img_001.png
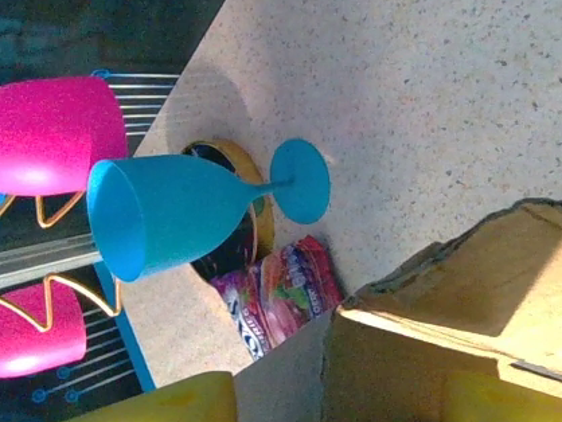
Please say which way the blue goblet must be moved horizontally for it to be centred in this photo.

right

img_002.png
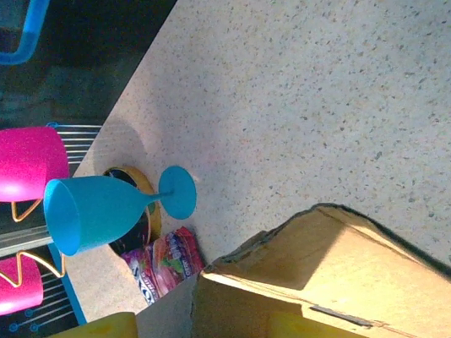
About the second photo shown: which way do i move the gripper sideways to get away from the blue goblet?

right

